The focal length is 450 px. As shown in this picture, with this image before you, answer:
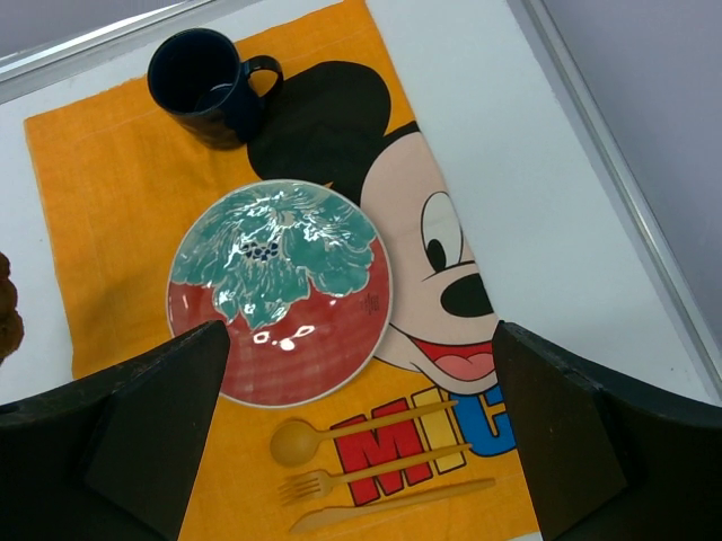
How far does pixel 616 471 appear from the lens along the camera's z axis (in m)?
0.076

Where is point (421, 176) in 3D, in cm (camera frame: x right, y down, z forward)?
(6.5, -9.4, 45.1)

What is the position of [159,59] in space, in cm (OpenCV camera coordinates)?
(-18.5, -19.6, 41.2)

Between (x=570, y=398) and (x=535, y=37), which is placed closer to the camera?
(x=570, y=398)

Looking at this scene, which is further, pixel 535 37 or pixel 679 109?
pixel 535 37

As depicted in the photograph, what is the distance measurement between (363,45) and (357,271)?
10.04 inches

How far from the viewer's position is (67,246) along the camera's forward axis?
1.562ft

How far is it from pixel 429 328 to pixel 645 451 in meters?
0.355

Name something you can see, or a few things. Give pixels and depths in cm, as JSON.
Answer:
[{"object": "plate", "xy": [282, 339], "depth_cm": 42.4}, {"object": "dark mug", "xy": [209, 85], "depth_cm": 47.7}]

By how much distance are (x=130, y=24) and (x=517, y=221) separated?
0.507 meters

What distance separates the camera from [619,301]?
1.350 ft

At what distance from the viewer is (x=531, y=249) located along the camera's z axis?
428 millimetres

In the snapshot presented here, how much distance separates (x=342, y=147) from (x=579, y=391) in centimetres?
41.0

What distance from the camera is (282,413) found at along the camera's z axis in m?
0.418

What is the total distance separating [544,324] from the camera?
41.4 cm

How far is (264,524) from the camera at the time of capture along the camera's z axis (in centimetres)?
40.1

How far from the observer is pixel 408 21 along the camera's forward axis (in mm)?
487

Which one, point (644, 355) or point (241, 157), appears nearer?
point (644, 355)
